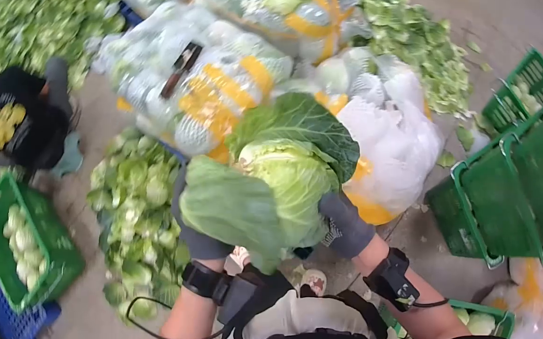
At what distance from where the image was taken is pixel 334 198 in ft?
1.016

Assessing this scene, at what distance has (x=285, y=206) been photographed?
283mm

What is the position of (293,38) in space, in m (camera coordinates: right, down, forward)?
(0.084, -0.488, 1.001)

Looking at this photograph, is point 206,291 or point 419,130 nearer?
point 206,291

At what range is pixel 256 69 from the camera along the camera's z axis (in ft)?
2.890

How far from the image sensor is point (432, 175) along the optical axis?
1.436 m

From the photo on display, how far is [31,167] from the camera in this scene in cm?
125.3

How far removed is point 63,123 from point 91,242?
2.210 ft

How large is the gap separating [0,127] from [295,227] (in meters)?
1.418

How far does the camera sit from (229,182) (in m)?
0.279

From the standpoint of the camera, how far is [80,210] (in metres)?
1.398

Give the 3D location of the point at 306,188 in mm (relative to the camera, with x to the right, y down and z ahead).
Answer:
(35, 19, 289)

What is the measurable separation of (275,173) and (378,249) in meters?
0.176

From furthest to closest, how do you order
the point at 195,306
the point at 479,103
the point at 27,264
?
1. the point at 479,103
2. the point at 27,264
3. the point at 195,306

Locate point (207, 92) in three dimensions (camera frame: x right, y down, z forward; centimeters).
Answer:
(-19.1, -22.9, 82.9)

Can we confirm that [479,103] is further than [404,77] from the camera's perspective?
Yes

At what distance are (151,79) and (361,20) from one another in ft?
3.095

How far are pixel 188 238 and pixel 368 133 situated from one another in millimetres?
642

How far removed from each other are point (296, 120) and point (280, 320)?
12.11 inches

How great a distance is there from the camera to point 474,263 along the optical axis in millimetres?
1264

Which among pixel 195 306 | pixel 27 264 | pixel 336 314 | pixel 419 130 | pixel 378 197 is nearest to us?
pixel 195 306

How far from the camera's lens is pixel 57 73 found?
1166mm

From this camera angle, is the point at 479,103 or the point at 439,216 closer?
the point at 439,216
